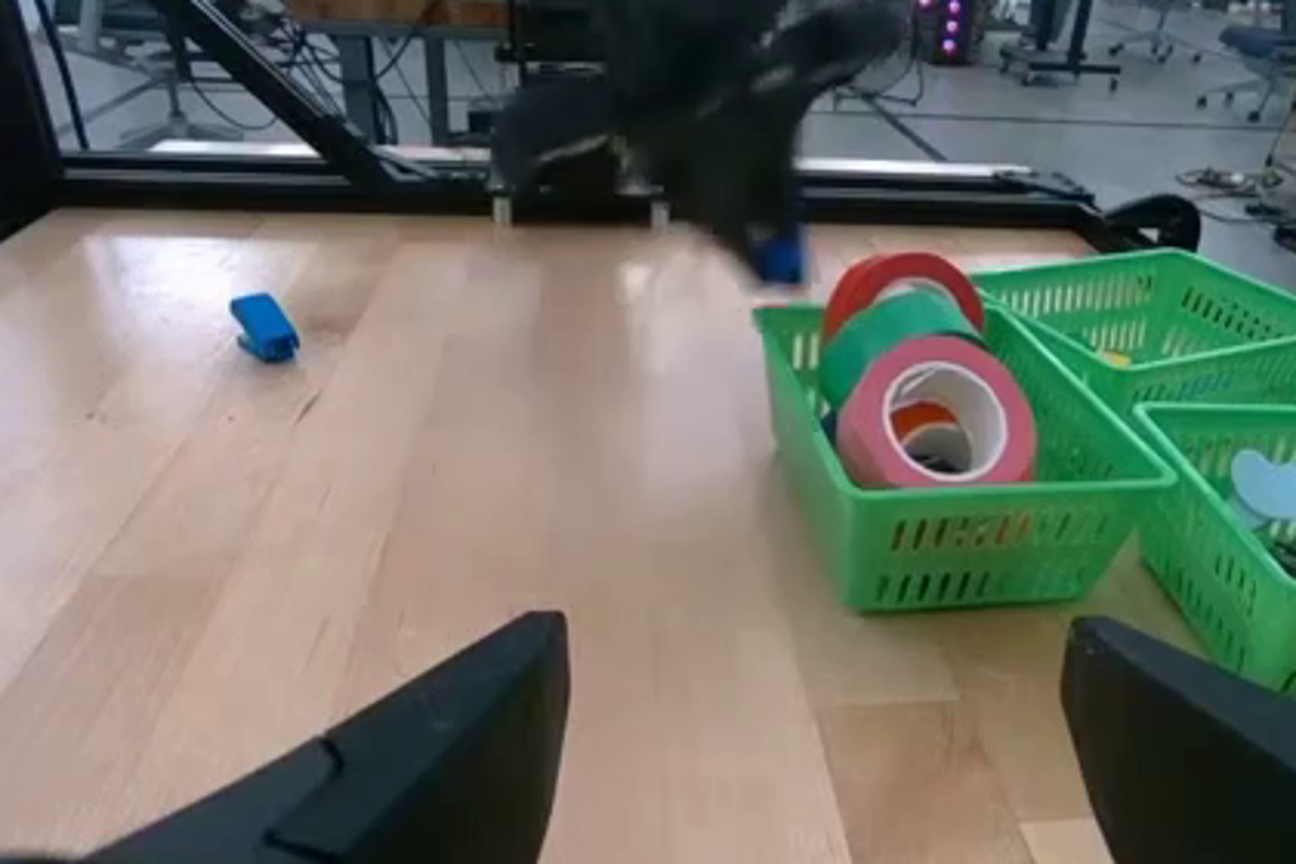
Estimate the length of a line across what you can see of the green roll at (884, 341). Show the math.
Physical size ≈ 5.6 cm
Edges: (819, 373), (955, 307)
Size in the image = √((955 − 819)² + (373 − 307)²) = 151 px
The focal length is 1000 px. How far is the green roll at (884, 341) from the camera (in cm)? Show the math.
Depth = focal length × physical size ÷ size in the image = 1000 × 5.6 ÷ 151 = 37.1 cm
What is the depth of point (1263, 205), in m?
3.151
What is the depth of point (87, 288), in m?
0.542
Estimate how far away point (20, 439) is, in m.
0.404
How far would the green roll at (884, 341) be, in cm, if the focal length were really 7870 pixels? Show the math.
Depth = focal length × physical size ÷ size in the image = 7870 × 5.6 ÷ 151 = 291.9 cm
